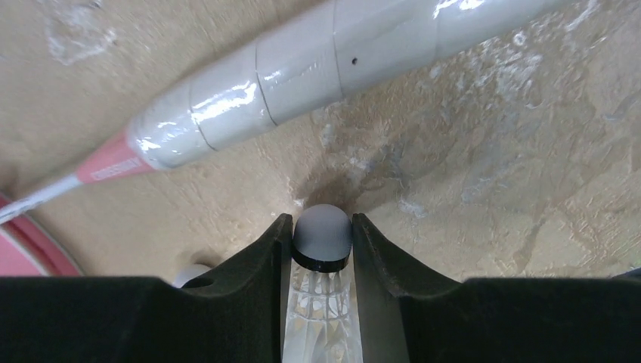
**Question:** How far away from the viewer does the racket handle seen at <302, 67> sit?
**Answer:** Around 9.0 cm.

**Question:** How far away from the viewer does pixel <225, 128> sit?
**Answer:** Around 10.1 cm.

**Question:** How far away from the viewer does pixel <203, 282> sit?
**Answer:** Around 7.4 cm.

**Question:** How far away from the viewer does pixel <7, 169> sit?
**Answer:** Around 17.3 cm.

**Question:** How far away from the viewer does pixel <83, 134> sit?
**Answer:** Around 15.3 cm.

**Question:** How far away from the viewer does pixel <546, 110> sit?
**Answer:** Around 11.6 cm.

